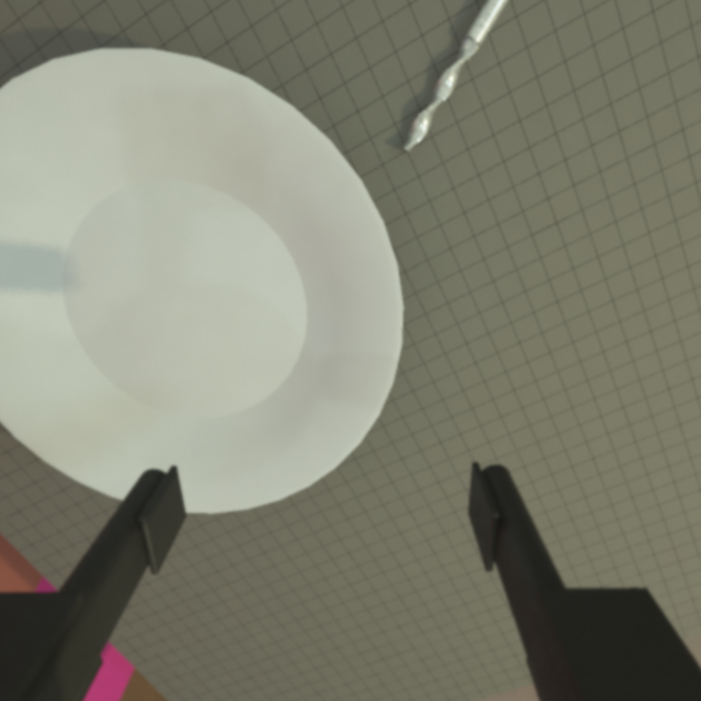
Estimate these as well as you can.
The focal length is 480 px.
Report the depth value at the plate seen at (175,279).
About 21 cm.
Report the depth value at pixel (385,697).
About 31 cm.
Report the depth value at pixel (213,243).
About 20 cm.
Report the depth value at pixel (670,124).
About 18 cm.
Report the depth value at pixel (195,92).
About 17 cm.
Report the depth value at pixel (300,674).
About 30 cm.
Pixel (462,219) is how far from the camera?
About 20 cm.
